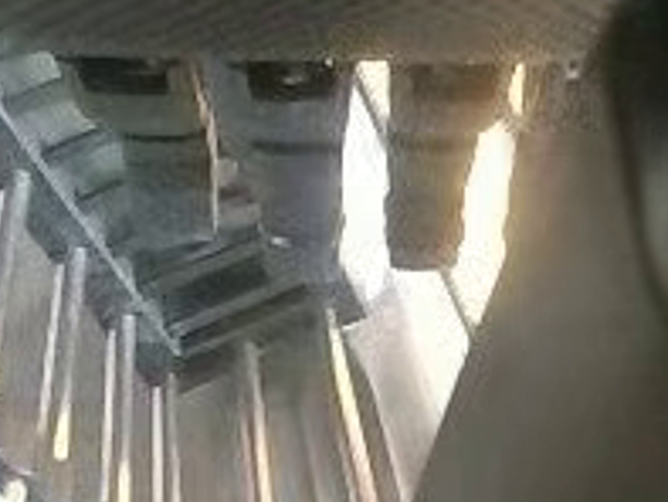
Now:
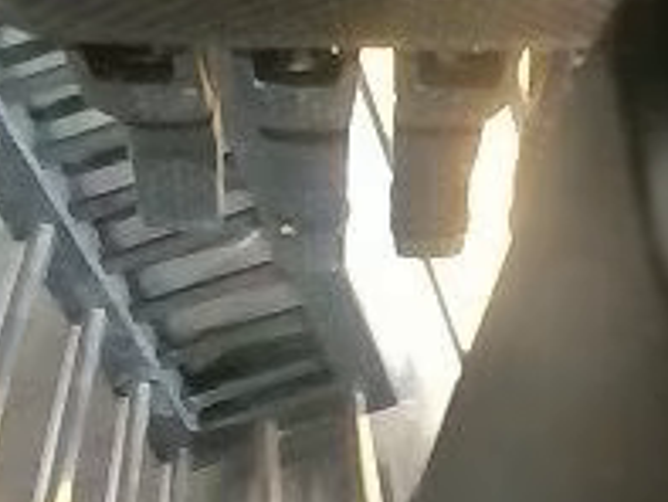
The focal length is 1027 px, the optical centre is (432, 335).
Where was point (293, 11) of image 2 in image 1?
on the gripper
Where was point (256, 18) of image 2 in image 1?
on the gripper
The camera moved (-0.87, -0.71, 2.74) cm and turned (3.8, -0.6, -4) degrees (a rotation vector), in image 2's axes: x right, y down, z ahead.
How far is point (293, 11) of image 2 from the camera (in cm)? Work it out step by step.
In image 1: it moves with the camera, so can't triangulate
Depth by eye: about 7.4 cm
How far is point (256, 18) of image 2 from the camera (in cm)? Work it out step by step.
In image 1: it moves with the camera, so can't triangulate
Depth by eye: about 7.5 cm
